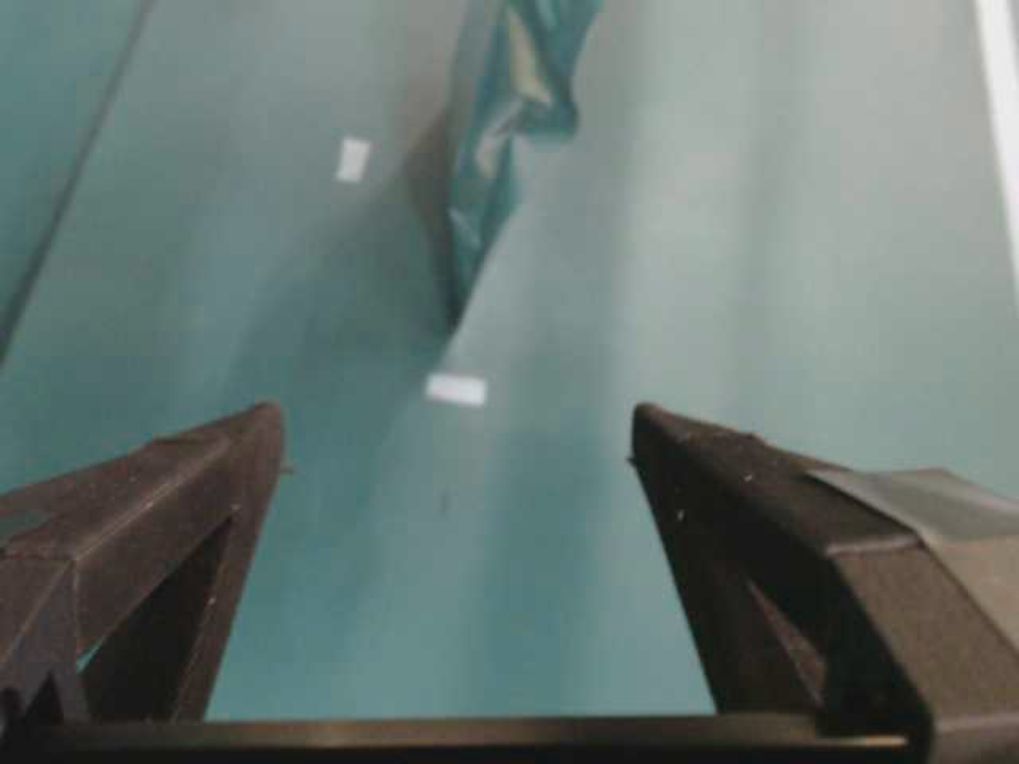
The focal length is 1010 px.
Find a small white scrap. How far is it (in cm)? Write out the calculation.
Position in the image: (451, 389)
Edges: (427, 386), (486, 393)
Span in the image = √((486 − 427)² + (393 − 386)²) = 59 px
Real span ≈ 1.8 cm
Distance from the camera = focal length × real span ÷ span in the image = 1010 × 1.8 ÷ 59 = 30.8 cm
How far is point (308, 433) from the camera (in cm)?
28.6
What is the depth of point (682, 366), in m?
0.319
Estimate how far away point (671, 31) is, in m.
0.385
